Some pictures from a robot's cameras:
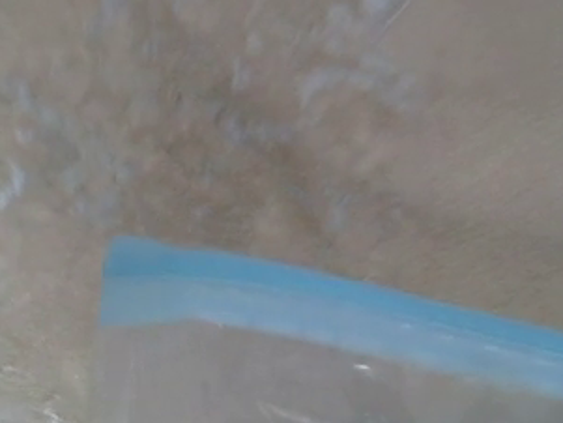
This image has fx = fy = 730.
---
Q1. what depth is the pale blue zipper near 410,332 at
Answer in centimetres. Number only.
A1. 17.2

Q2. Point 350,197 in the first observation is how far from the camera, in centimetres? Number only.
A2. 16.6

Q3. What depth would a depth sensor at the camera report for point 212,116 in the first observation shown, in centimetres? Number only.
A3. 15.8

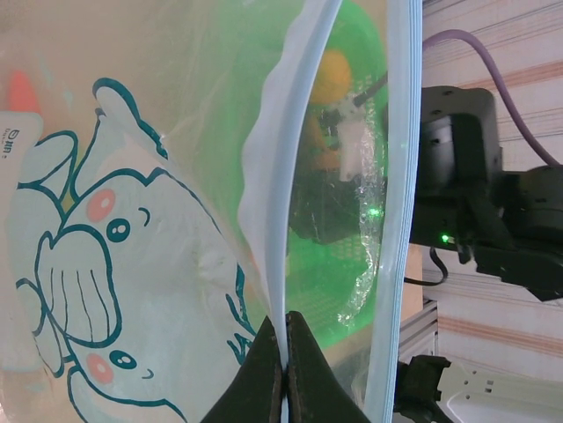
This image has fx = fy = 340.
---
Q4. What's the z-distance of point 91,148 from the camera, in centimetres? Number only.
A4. 24.9

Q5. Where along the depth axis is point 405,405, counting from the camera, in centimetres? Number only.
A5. 49.4

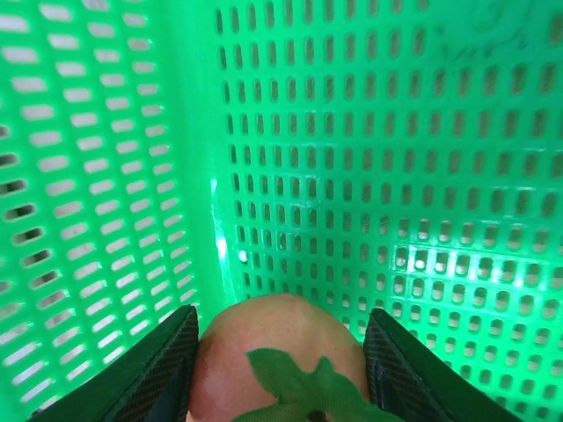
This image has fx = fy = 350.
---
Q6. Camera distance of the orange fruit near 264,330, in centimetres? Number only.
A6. 9.2

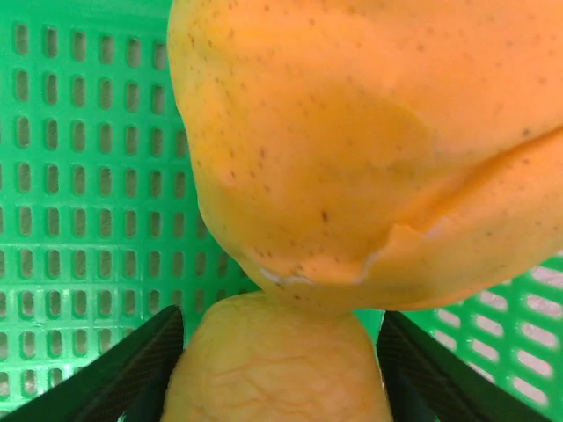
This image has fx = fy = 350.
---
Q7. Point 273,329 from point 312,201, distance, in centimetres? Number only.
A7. 3.6

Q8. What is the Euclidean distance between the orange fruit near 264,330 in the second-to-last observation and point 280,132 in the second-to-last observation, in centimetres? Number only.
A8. 6.9

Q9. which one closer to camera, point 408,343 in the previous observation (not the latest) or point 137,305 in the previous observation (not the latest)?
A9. point 408,343 in the previous observation (not the latest)

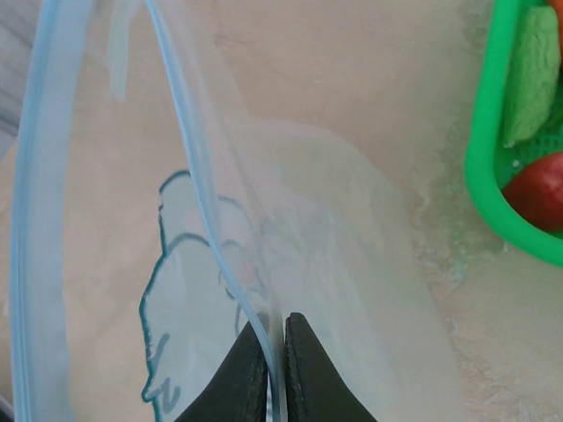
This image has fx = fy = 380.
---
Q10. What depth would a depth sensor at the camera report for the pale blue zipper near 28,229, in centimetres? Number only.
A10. 42.6

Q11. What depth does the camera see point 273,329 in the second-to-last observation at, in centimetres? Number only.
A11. 8.1

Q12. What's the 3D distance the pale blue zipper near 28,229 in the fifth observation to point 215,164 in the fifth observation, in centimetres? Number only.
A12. 23.7

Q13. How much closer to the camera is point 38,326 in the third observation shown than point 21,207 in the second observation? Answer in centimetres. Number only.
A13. 13.2

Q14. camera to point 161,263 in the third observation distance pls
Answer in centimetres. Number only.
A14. 13.9

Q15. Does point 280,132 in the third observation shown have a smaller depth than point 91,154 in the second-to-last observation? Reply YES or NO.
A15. NO.

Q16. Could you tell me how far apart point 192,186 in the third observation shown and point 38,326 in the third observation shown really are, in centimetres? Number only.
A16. 6.9

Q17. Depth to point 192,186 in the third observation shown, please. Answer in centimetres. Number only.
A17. 14.1

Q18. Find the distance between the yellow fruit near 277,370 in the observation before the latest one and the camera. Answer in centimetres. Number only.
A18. 7.6

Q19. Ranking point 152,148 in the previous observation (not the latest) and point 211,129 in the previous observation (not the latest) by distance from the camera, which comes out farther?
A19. point 152,148 in the previous observation (not the latest)

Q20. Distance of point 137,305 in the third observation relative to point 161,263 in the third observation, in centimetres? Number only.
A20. 1.7

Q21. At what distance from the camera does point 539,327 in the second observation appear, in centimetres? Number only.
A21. 66.6

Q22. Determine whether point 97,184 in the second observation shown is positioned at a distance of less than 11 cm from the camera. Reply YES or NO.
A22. NO.

